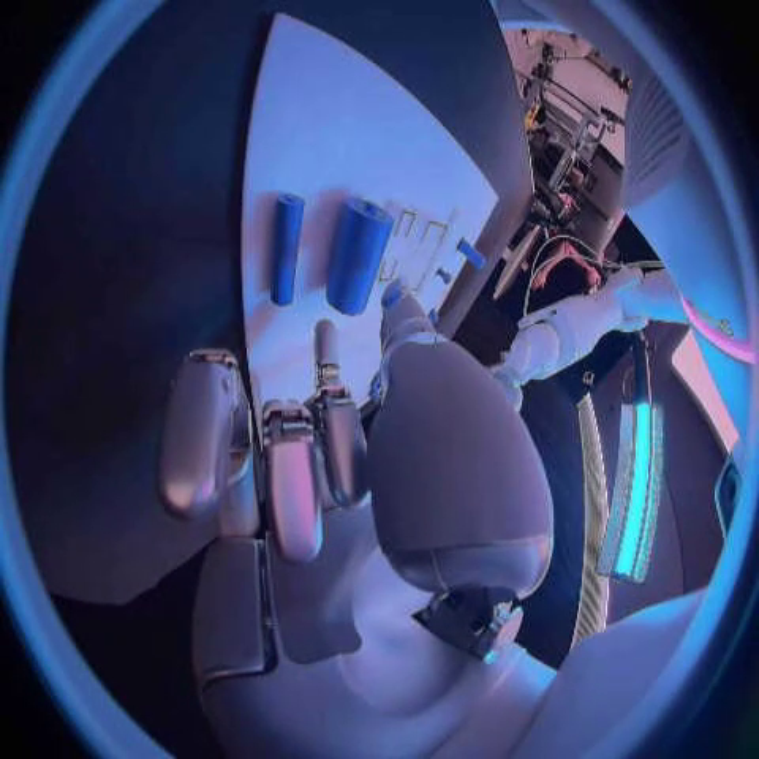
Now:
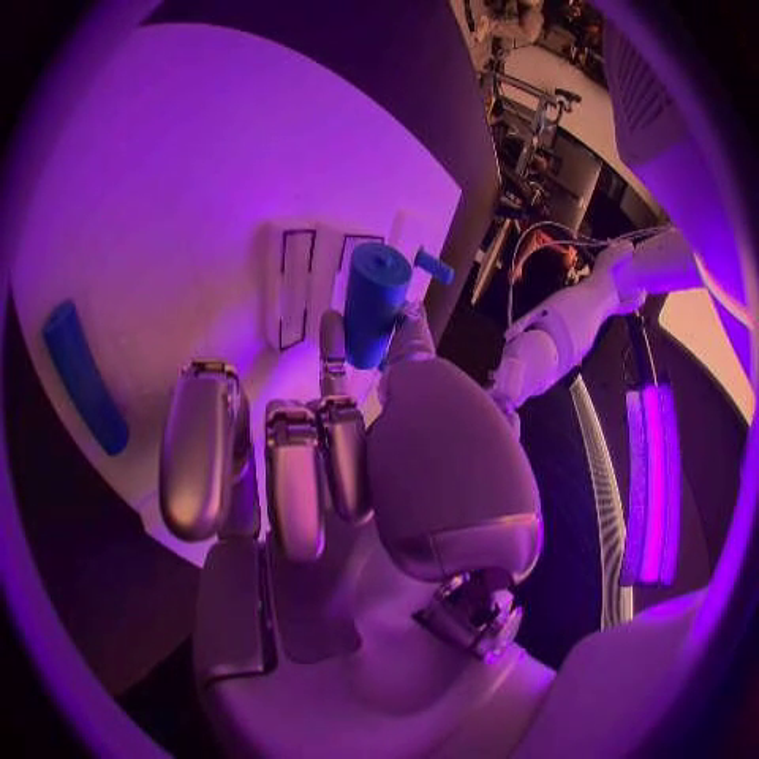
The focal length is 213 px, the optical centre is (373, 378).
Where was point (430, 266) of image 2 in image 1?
[467, 251]
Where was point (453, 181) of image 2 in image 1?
[493, 188]
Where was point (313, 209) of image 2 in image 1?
[412, 197]
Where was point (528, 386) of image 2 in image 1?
[532, 368]
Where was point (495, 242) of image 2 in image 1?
[523, 244]
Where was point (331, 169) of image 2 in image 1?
[426, 176]
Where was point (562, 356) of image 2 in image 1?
[564, 351]
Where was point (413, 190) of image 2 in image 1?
[465, 194]
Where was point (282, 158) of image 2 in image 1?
[406, 165]
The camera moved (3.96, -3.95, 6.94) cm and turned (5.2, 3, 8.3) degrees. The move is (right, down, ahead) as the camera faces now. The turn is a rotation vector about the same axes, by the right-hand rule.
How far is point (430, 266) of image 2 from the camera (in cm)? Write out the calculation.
Same point in image 1: (467, 251)
Lens distortion: too large to triangulate
Depth ≈ 20.7 cm
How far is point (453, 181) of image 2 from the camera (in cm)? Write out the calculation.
Same point in image 1: (493, 188)
Lens distortion: too large to triangulate
Depth ≈ 20.6 cm
